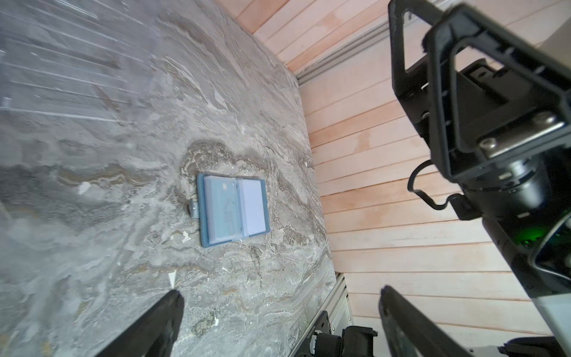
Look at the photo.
What's the depth to the card holder @ [233, 210]? Tell me briefly.
The card holder @ [233, 210] is at a depth of 13.3 inches.
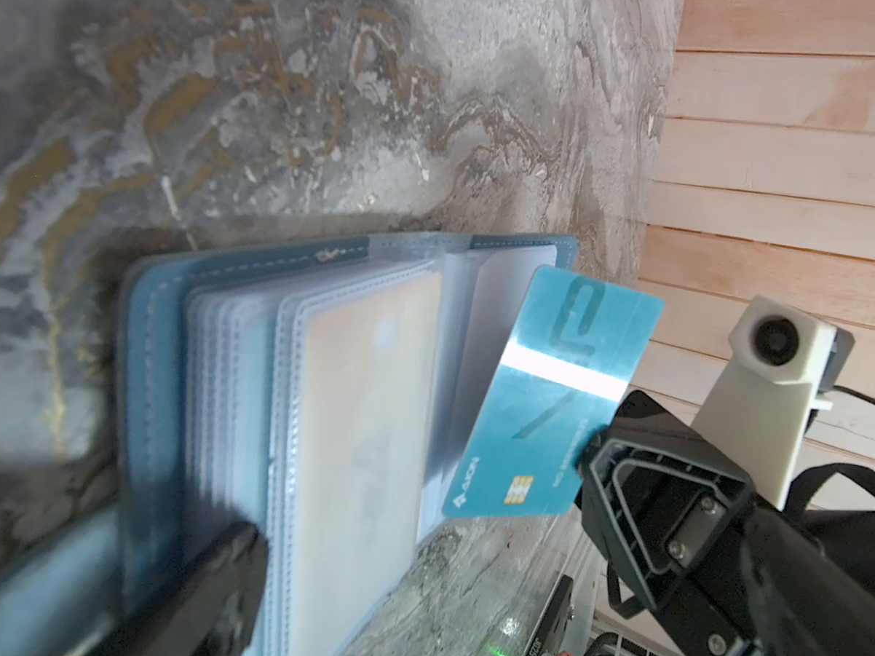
What's the depth to the teal credit card @ [557, 394]? Tell me briefly.
The teal credit card @ [557, 394] is at a depth of 6.2 inches.
